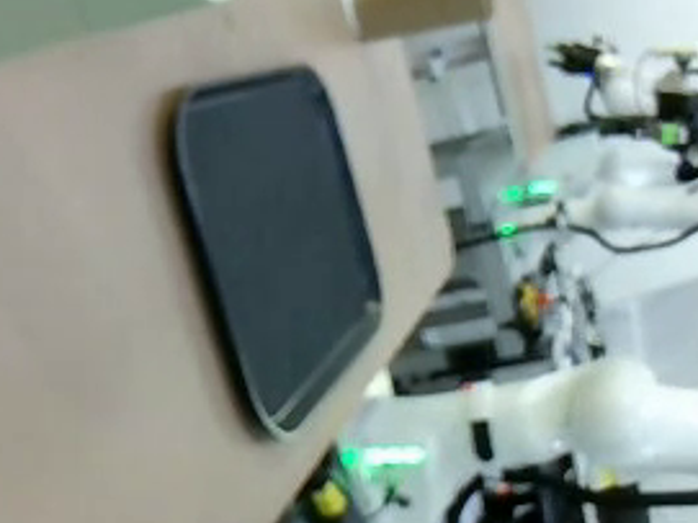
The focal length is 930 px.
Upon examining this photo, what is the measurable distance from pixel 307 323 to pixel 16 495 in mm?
389

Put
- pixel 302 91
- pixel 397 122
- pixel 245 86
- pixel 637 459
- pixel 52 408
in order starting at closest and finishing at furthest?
pixel 52 408 → pixel 245 86 → pixel 302 91 → pixel 637 459 → pixel 397 122

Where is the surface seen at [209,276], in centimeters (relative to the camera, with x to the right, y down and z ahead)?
(-9.4, 1.0, 63.2)

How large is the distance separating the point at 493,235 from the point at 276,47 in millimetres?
1789

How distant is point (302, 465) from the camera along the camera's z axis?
720 millimetres

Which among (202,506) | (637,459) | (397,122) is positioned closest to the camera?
(202,506)

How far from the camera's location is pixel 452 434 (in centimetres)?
117.6

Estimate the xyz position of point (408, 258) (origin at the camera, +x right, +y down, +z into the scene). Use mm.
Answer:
(70, -3, 1100)

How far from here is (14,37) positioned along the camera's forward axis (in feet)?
1.16

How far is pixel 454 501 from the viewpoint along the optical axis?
1.32 metres

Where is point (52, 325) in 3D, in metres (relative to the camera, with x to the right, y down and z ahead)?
(-0.152, 0.033, 0.465)

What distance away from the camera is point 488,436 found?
1174mm

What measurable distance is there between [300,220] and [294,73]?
0.14 meters

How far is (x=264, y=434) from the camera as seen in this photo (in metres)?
0.66

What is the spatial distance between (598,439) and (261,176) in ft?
1.96

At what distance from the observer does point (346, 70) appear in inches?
40.47

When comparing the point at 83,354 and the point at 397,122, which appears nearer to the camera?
the point at 83,354

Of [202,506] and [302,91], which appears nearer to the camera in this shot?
[202,506]

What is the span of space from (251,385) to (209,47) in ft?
0.87

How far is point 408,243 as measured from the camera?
1.11 m

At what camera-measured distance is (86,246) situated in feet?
1.66

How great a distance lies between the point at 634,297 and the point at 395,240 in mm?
1935

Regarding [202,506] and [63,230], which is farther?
[202,506]
